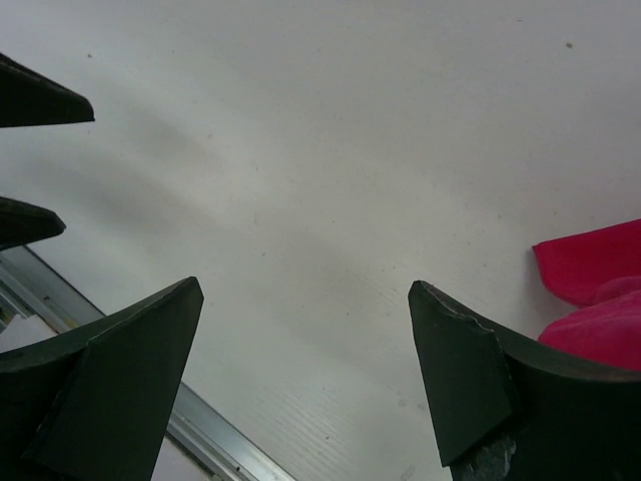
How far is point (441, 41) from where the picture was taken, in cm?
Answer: Approximately 41.3 centimetres.
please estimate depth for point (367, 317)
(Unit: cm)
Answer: Approximately 34.7 centimetres.
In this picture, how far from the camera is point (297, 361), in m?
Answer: Approximately 0.344 metres.
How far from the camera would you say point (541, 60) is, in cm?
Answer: Approximately 39.3 centimetres.
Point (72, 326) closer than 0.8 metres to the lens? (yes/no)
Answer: Yes.
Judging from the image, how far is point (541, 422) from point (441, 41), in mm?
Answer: Approximately 439 millimetres.
